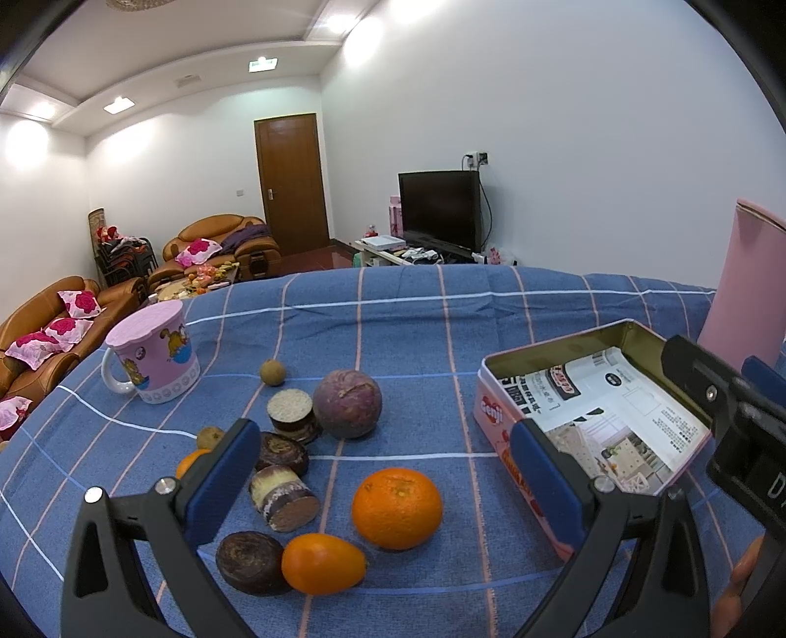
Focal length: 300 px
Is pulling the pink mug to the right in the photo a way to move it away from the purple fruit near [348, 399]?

No.

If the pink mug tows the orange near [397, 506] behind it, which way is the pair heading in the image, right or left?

Left.

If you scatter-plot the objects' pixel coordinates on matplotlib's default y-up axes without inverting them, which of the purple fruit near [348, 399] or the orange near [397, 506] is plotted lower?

The purple fruit.

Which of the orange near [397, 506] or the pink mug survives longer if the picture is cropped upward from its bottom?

The pink mug.

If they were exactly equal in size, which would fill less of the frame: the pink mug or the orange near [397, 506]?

The pink mug.

